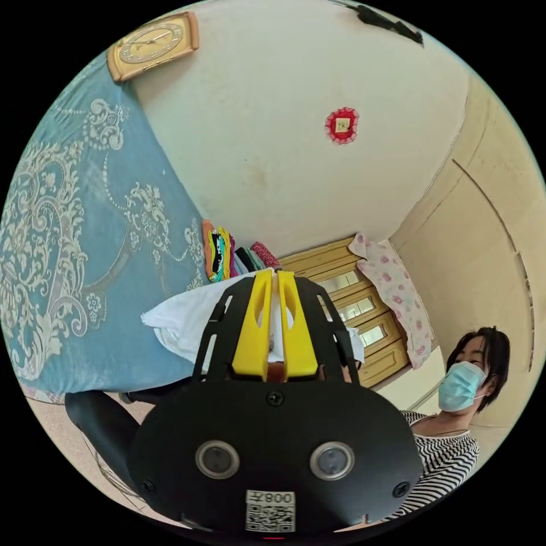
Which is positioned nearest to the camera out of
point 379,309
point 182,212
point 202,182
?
point 182,212

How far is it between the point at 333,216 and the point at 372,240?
1478mm

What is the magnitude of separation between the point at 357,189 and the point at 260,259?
129.7 centimetres

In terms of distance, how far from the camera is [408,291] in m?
1.856

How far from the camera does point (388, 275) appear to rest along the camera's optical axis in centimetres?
198.5

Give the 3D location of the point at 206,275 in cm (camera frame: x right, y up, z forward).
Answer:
(-45.8, 1.9, 99.7)

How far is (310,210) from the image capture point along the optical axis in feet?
5.204

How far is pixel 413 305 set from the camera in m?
1.744

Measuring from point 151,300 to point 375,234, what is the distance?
3.188 meters

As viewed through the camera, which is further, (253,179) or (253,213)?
(253,213)

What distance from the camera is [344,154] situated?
1009 mm

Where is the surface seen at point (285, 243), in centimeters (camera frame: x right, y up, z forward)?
(13.5, 45.4, 205.2)

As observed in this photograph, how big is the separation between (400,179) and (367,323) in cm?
190.2

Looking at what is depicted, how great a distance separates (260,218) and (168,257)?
107.5 centimetres

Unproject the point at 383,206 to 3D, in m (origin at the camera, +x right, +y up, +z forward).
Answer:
(1.506, 0.997, 1.786)

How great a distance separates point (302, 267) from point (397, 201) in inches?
68.02

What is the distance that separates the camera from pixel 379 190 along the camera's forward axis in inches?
58.06

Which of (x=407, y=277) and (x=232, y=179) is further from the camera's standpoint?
(x=407, y=277)

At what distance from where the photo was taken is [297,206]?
1475mm

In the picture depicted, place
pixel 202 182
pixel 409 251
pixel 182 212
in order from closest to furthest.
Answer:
pixel 182 212, pixel 202 182, pixel 409 251

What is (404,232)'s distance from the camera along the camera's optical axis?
2368mm

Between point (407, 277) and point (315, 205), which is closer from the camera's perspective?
point (315, 205)

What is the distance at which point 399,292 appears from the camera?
1.863m
